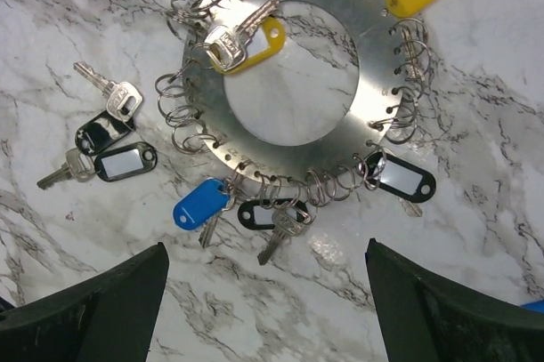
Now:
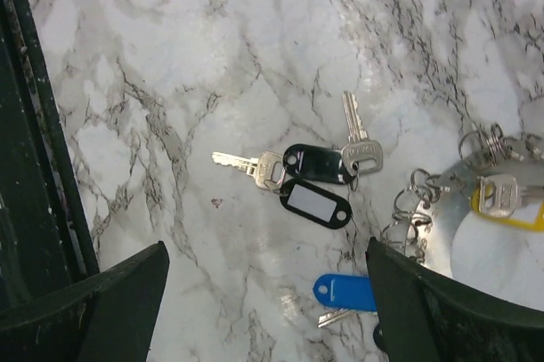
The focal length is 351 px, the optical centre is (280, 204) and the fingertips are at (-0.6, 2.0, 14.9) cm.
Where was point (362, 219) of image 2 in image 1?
[164, 145]
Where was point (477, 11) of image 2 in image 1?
out of view
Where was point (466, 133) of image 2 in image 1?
[169, 22]
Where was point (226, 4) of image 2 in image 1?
out of view
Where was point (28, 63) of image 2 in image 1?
out of view
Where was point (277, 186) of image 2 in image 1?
[92, 171]
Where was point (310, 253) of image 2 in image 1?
[154, 200]
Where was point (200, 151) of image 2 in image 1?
[30, 189]
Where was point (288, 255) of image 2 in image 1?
[142, 214]
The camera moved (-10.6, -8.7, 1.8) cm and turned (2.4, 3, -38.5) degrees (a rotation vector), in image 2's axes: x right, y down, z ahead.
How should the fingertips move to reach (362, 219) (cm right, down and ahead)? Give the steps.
In image 1: (164, 145)
Lens distortion: small
Corrected for the turn = (164, 145) rotated by (-2.4, -3, 38.5) degrees = (204, 93)
Disparity in x = 204 - 362 = -158 px
Pixels from centre = 204 - 280 = -76 px
Depth = (focal length * move right - pixels from centre * move ahead) / disparity = (351 * (-10.6) - (-76) * 1.8) / (-158) = (-3720.6 - (-136.8)) / (-158) = -3583.8 / (-158) = 22.7 cm
Right of the camera = (x - centre x) * depth / focal length = (362 - 280) * 22.7 / 351 = 5.3 cm
Down from the camera = (y - centre y) * depth / focal length = (219 - 204) * 22.7 / 351 = 1.0 cm
From the fingertips = (right, down, depth) - fingertips = (5.3, 1.0, 22.7) - (-0.6, 2.0, 14.9) = (5.9, -1.0, 7.8) cm
Would the fingertips close on that exact spot? no
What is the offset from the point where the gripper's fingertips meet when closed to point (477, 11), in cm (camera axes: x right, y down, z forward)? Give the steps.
In image 1: out of view, so can't triangulate
Depth ~ 20.0 cm
Right of the camera ~ 11.4 cm
Down from the camera ~ -11.2 cm
From the fingertips = (right, down, depth) - fingertips = (11.4, -11.2, 20.0) - (-0.6, 2.0, 14.9) = (12.0, -13.2, 5.1) cm
Would the fingertips close on that exact spot? no
